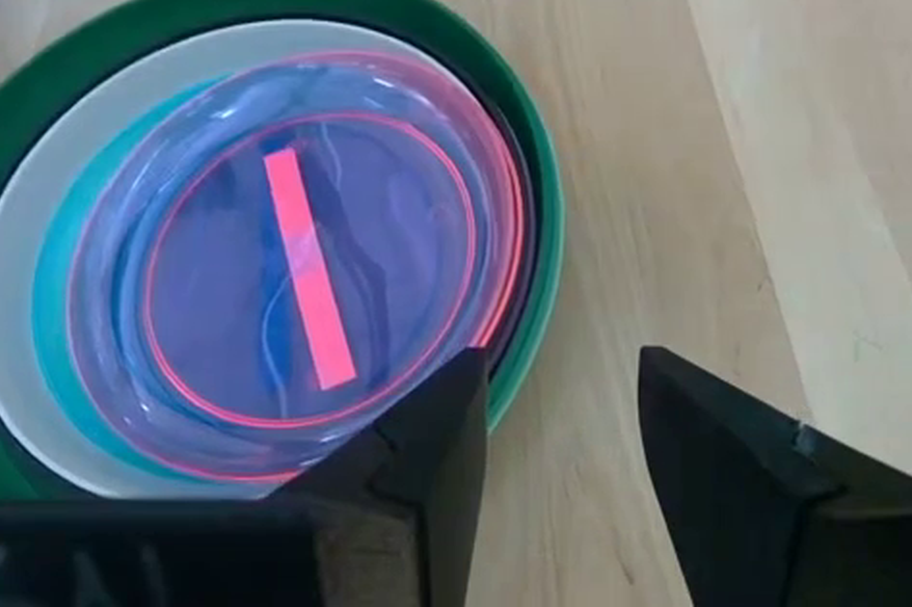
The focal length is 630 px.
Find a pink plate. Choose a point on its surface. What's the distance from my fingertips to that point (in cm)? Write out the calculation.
Where the fingertips would meet: pixel (559, 370), depth ≈ 10.9 cm
Pink plate: pixel (309, 276), depth ≈ 22.4 cm
Forward = object depth - fingertip depth = 22.4 - 10.9 = 11.5 cm
Right of the fingertips ≈ -7.8 cm
Down from the fingertips ≈ -1.4 cm
Distance = √(forward² + right² + down²) = √(11.5² + (-7.8)² + (-1.4)²) = 14.0 cm
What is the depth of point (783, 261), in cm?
23.1
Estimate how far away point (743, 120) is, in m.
0.262
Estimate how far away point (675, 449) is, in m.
0.088
